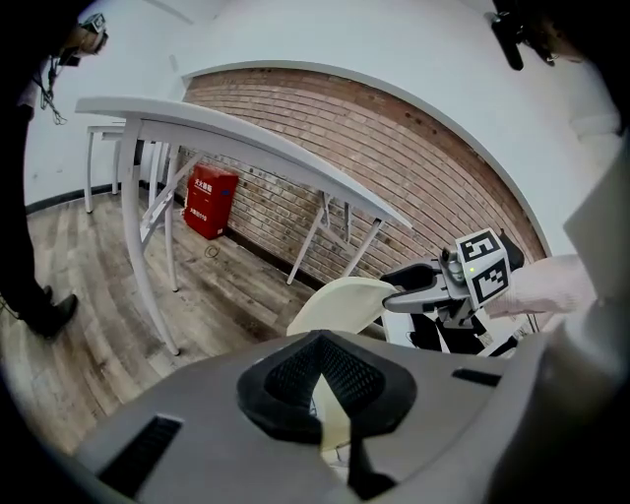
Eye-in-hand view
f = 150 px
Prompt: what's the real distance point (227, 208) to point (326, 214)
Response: 86.4 centimeters.

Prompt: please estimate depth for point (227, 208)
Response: 108.4 centimeters.

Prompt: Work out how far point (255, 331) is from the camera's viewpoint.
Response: 66.3 centimeters.

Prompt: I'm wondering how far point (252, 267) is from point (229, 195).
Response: 60.1 centimeters.

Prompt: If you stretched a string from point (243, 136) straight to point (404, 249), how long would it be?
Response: 101.0 centimeters.

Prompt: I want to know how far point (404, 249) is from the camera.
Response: 88.9 centimeters.

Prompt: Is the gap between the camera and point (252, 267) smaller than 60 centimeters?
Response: No.

